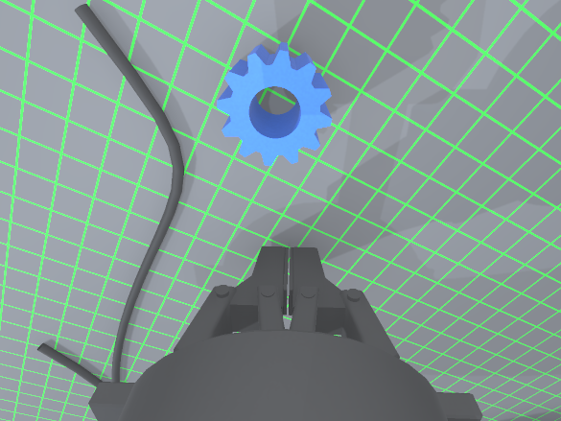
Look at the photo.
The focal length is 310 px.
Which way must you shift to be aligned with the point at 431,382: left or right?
right
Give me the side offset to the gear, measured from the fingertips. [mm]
left 6
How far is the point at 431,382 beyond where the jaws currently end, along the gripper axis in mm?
8
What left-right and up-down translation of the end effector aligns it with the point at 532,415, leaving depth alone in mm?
right 163 / down 142
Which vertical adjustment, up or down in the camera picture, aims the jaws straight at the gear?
up
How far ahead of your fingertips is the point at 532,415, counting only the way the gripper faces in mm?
11
